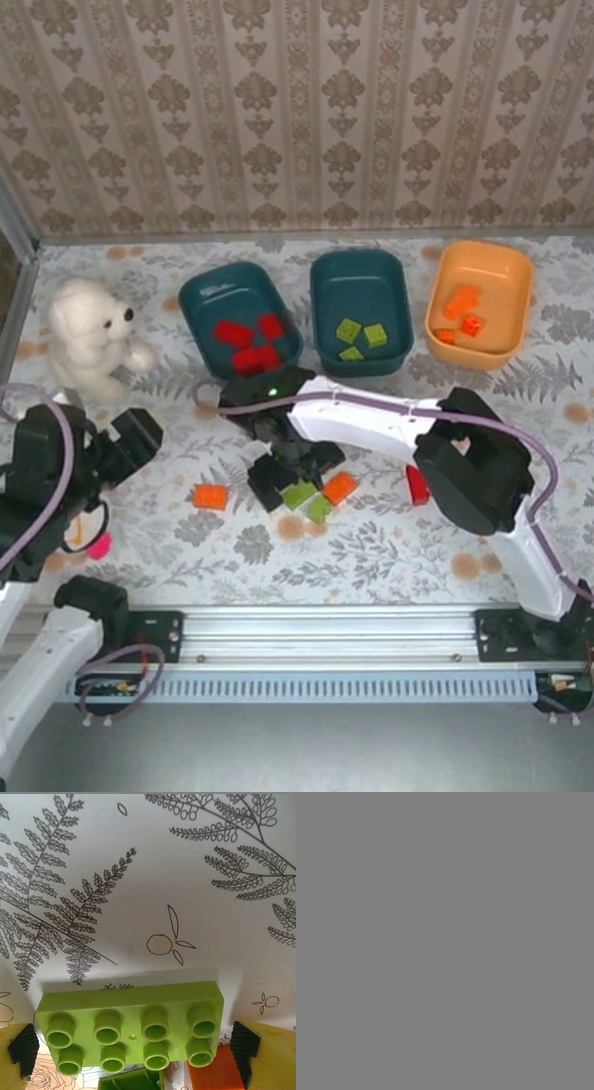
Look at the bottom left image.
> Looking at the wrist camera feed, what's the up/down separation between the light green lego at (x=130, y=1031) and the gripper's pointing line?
The light green lego at (x=130, y=1031) is 0.6 centimetres up.
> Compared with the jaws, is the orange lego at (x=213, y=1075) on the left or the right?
From what I can see, right.
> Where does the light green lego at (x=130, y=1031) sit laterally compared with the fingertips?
My estimate is 0.2 centimetres left.
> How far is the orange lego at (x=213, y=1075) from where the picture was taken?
The depth is 9.3 centimetres.
